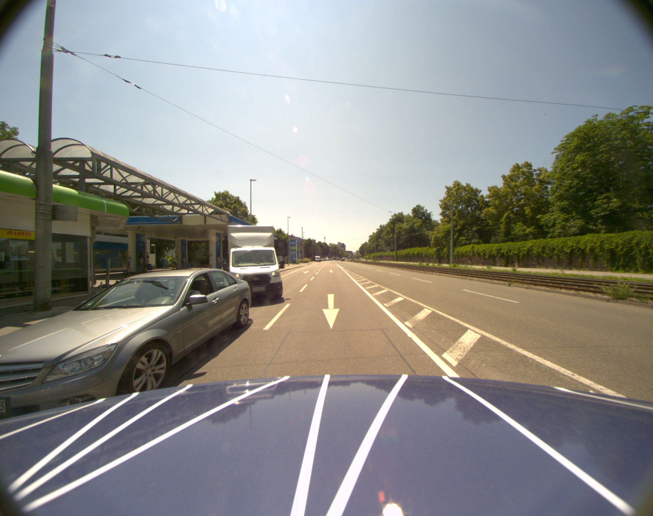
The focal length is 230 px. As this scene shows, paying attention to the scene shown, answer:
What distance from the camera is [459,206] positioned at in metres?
44.2

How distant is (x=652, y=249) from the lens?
49.3ft

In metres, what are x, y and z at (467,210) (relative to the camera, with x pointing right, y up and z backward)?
(25.59, 9.20, -42.05)

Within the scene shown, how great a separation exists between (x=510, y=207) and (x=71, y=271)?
4706 cm

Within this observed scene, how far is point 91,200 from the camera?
27.7ft

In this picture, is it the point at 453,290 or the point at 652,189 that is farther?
the point at 652,189

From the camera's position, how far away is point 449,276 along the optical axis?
18.8m

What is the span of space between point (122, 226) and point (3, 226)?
4983 millimetres

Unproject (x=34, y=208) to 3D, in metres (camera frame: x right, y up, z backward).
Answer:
(-8.59, 1.52, -6.70)

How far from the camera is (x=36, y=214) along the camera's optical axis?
7.66m

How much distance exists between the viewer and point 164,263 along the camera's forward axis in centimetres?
3777

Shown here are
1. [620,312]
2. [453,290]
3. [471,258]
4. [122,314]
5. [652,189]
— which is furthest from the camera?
[471,258]

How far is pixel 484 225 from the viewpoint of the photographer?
123 feet

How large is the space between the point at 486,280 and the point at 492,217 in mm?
25972

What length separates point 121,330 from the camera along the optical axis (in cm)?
270

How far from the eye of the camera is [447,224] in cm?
4159

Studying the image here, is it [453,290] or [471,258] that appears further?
[471,258]

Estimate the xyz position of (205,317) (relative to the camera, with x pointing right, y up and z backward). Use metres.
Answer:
(-2.06, -0.95, -3.86)

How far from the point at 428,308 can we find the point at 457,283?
798cm

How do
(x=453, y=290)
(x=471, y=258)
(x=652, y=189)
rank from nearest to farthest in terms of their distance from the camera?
(x=453, y=290) < (x=652, y=189) < (x=471, y=258)

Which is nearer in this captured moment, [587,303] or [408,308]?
[408,308]

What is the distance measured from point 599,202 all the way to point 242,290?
29.4m

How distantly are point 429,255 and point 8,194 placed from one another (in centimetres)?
5124
